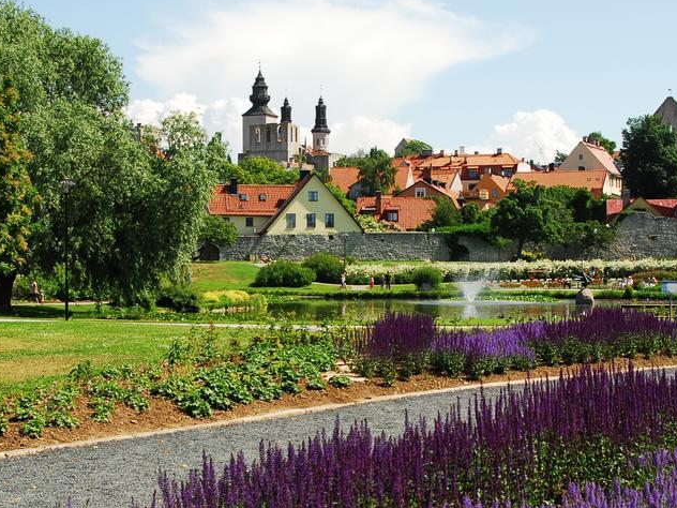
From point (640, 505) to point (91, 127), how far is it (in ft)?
94.9

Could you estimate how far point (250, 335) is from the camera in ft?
53.9

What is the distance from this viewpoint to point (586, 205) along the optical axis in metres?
72.2

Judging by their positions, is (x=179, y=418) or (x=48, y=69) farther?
(x=48, y=69)

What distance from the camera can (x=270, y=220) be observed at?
234ft

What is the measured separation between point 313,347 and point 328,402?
2194 mm

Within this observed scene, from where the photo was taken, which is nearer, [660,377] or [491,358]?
[660,377]

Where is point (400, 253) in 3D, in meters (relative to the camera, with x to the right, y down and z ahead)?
(4.41, -0.03, 66.74)

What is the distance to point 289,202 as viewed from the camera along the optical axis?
2762 inches

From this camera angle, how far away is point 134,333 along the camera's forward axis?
767 inches

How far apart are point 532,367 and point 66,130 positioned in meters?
20.8

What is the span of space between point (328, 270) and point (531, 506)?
4797 cm

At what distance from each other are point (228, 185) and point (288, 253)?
13.8m

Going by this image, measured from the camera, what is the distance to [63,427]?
33.2 feet

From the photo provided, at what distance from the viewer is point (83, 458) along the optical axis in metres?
9.12

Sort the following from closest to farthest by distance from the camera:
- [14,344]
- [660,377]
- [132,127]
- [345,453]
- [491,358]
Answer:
[345,453]
[660,377]
[491,358]
[14,344]
[132,127]

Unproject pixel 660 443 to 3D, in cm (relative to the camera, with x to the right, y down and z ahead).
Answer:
(240, 141, 689)

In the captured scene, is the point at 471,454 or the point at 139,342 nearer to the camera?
the point at 471,454

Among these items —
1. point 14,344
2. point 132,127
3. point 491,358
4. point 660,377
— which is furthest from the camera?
point 132,127

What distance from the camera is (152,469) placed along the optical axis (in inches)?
338

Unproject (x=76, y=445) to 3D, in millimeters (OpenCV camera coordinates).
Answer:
(-2712, 1981, 9626)

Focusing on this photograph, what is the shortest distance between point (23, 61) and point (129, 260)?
296 inches

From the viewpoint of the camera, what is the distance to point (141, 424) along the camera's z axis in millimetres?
10507
